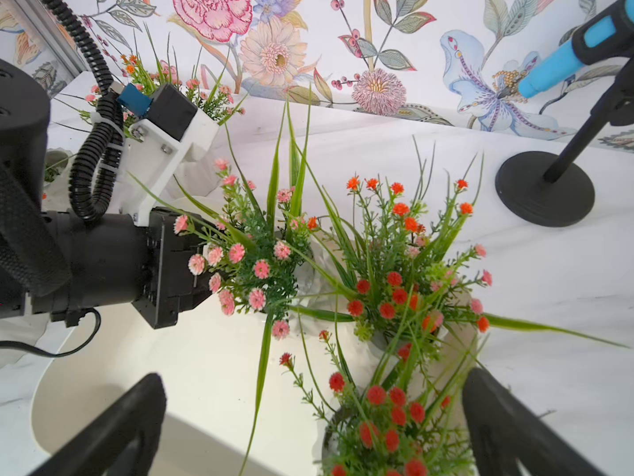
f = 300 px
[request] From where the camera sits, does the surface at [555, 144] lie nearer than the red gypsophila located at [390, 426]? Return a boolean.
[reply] false
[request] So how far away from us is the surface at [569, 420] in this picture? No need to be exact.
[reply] 29 centimetres
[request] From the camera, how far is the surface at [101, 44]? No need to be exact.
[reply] 61 centimetres
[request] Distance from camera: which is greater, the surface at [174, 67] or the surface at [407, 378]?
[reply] the surface at [174, 67]
